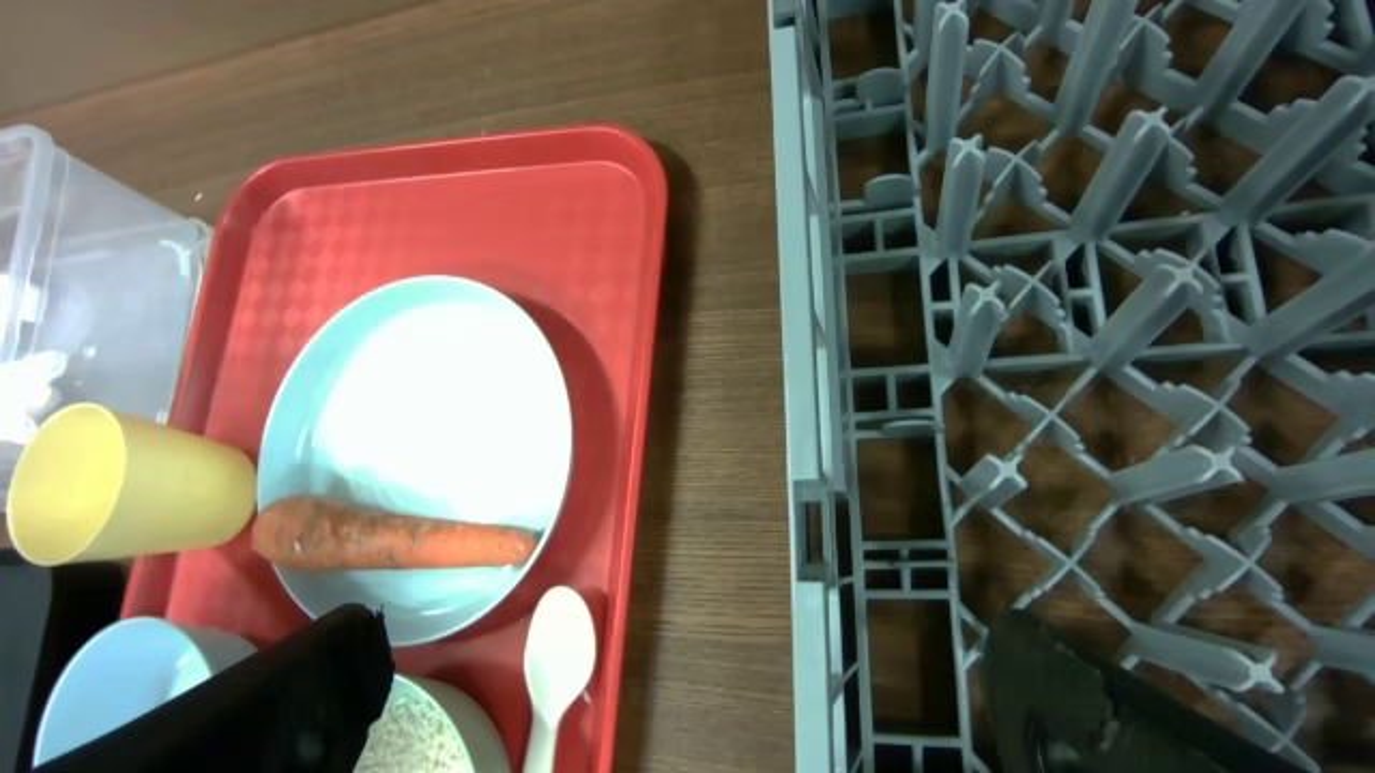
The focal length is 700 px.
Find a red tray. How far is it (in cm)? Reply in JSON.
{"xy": [523, 213], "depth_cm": 38.2}
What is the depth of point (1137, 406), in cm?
27.1
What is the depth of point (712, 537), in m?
0.31
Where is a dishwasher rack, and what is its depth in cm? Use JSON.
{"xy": [1038, 278], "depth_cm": 26.9}
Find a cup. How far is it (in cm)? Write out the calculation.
Location: (132, 490)
Edge pixels: (123, 415), (137, 554)
Size in pixels = sqrt((137 - 123)^2 + (554 - 415)^2) = 140 px
Actual size ≈ 6.8 cm
Depth = focal length * actual size / size in pixels = 700 * 6.8 / 140 = 34.0 cm
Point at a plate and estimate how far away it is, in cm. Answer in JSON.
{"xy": [422, 411], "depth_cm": 36.9}
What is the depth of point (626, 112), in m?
0.38
